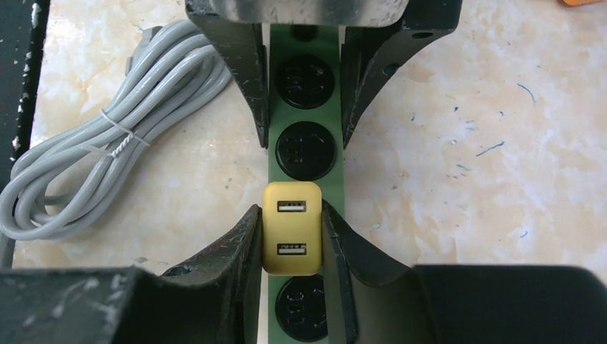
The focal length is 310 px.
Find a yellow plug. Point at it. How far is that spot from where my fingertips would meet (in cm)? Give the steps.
Where the fingertips would meet: at (295, 217), depth ≈ 14.9 cm
Yellow plug: at (291, 204), depth ≈ 13.4 cm
Forward = object depth − fingertip depth = 13.4 − 14.9 = -1.5 cm
Right of the fingertips ≈ -0.1 cm
Down from the fingertips ≈ -0.7 cm
Distance = √(forward² + right² + down²) = √((-1.5)² + (-0.1)² + (-0.7)²) = 1.7 cm
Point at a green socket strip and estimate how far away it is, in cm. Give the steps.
Position in the image: (287, 48)
Opposite edges: (270, 120), (341, 120)
Span in pixels = 341 − 270 = 71 px
Real span ≈ 4.4 cm
Distance = focal length × real span ÷ span in pixels = 310 × 4.4 ÷ 71 = 19.2 cm
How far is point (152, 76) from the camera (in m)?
0.18
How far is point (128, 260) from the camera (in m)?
0.21
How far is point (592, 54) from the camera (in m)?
0.24
